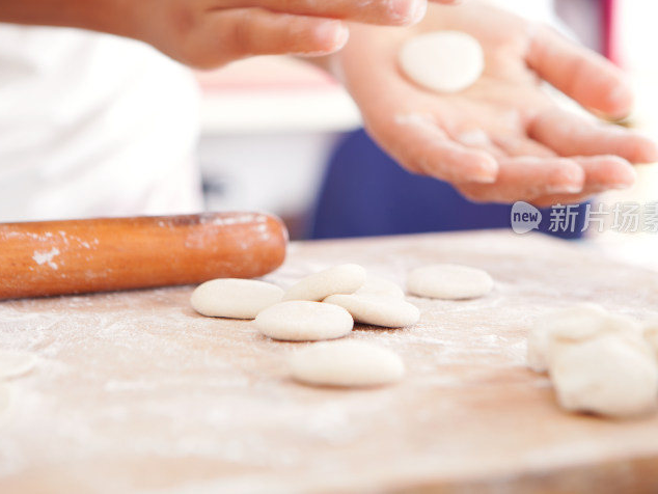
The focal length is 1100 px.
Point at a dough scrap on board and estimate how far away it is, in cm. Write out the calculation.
Position in the image: (448, 281)
Opposite edges: (407, 280), (492, 283)
Size in pixels = sqrt((492 - 407)^2 + (283 - 280)^2) = 85 px
True size ≈ 4.1 cm
Depth = focal length * true size / size in pixels = 1100 * 4.1 / 85 = 53.1 cm
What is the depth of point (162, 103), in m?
0.744
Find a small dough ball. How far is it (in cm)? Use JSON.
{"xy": [607, 377], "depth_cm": 37.9}
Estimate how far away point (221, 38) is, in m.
0.502
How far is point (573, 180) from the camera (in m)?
0.532
